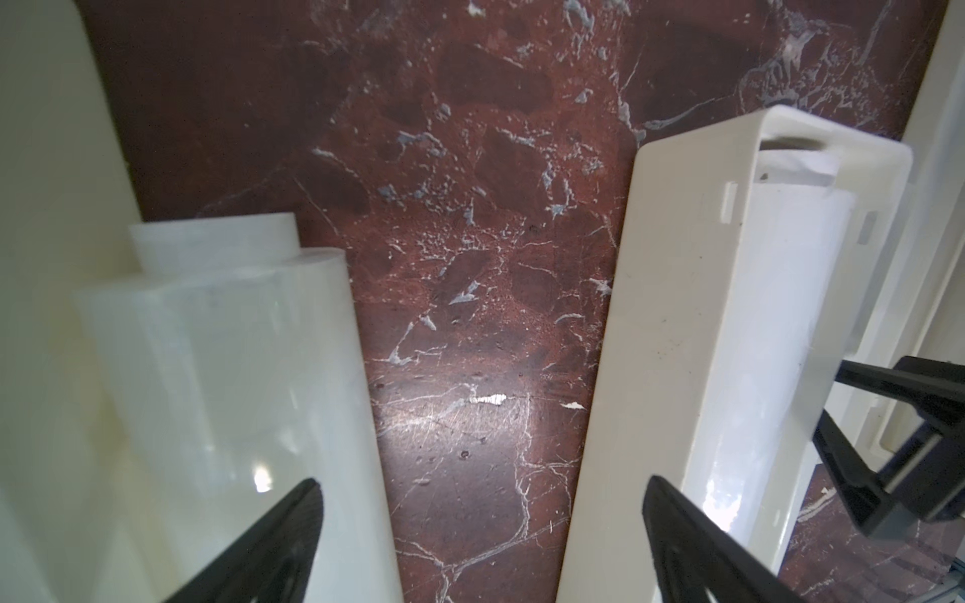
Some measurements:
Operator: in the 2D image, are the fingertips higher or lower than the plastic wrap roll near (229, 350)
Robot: The fingertips are lower in the 2D image.
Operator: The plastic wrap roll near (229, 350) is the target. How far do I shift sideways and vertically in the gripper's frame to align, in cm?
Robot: You'd move 6.6 cm to the left and 3.7 cm up.
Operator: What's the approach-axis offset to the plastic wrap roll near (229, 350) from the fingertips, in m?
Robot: 0.011 m ahead.
